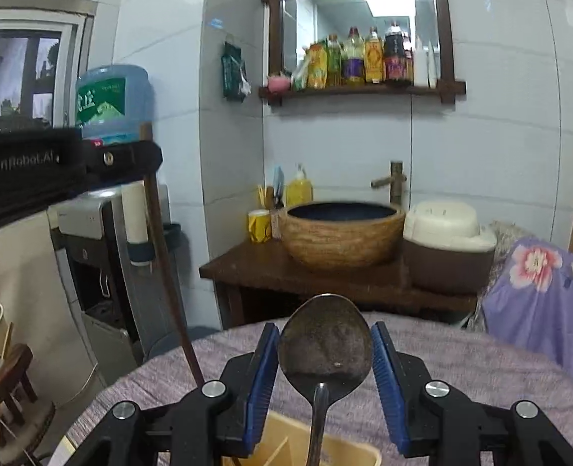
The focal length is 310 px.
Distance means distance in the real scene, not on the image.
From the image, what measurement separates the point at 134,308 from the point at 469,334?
36.25 inches

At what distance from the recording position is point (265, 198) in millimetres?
1233

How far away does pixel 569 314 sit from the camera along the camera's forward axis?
468 mm

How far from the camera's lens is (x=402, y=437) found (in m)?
0.056

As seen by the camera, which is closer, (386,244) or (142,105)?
(386,244)

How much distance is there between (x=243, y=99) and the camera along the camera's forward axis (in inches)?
39.43

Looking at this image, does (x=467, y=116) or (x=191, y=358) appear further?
(x=467, y=116)

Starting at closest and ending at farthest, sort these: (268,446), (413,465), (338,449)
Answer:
(338,449) → (268,446) → (413,465)

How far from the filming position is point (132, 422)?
0.057 metres

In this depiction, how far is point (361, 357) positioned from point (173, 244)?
2.960 feet

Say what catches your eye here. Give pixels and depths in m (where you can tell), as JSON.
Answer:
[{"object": "metal spoon", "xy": [324, 355], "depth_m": 0.104}, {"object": "wall shelf", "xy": [364, 90], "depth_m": 0.957}, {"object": "woven basin", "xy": [342, 233], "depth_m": 0.759}, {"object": "blue water jug", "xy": [114, 102]}]

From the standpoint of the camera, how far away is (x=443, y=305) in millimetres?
642

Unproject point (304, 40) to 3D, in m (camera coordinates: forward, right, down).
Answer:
(1.085, 0.048, -0.790)

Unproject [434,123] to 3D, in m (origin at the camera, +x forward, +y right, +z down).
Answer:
(0.965, 0.519, -0.403)

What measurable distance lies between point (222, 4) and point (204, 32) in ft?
0.561

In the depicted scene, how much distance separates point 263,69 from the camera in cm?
116.2

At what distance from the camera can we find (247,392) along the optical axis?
74 millimetres

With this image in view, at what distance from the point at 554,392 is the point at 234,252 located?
98.0 cm
